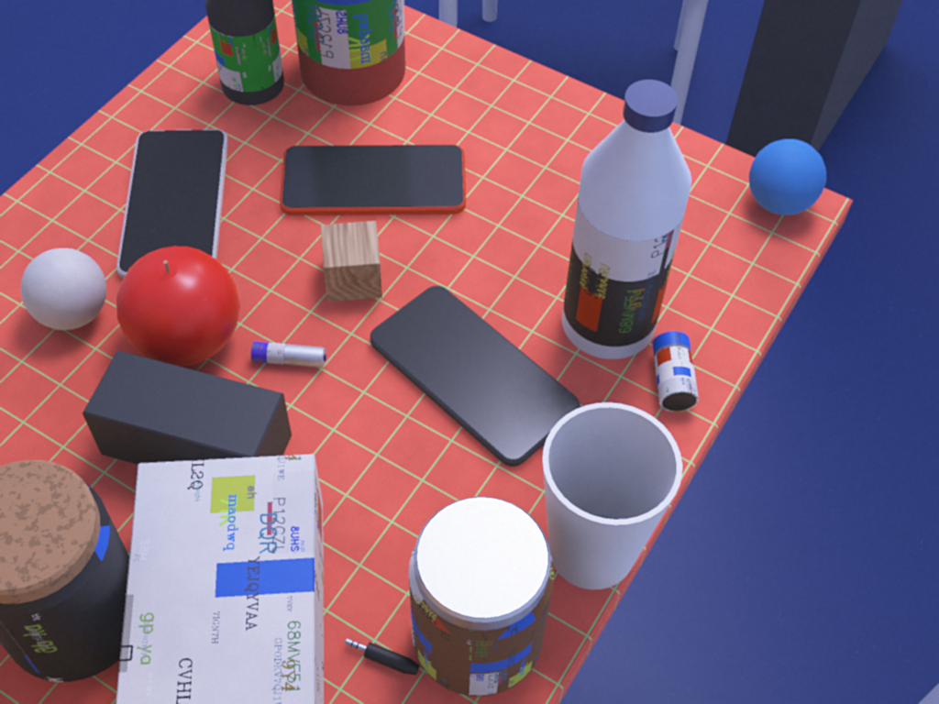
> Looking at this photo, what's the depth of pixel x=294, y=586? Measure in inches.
26.8 inches
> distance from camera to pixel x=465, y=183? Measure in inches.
36.8 inches
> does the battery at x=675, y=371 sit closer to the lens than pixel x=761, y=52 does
Yes
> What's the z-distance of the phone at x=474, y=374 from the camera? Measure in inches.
32.8 inches
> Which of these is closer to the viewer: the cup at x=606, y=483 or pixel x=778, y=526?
The cup at x=606, y=483
